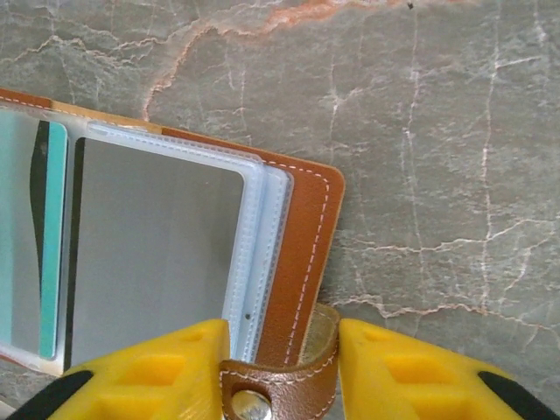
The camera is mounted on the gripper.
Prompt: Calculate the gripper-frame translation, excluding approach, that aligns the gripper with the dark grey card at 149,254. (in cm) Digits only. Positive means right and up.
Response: [-4.1, +1.5]

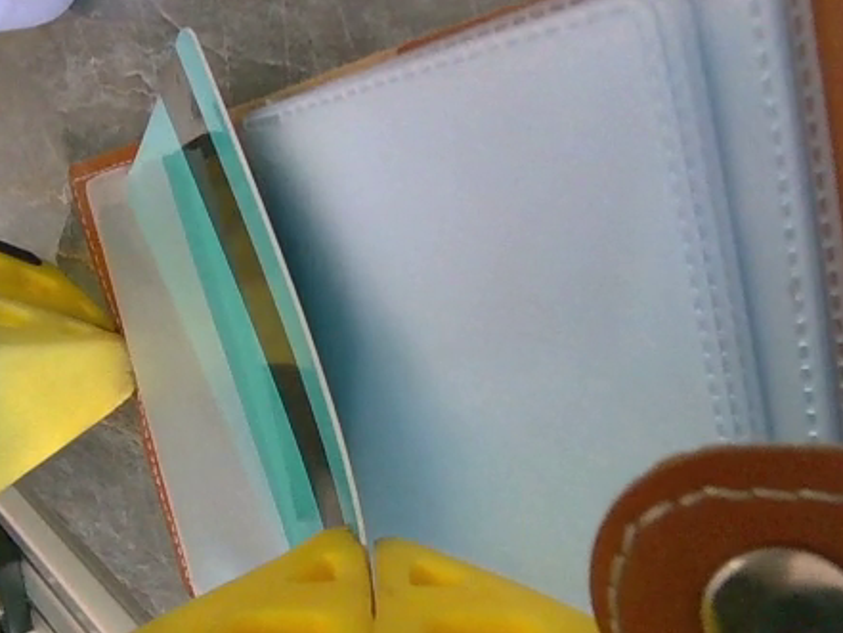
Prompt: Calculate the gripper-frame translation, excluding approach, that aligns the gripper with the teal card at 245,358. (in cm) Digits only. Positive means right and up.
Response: [-1.9, +1.9]

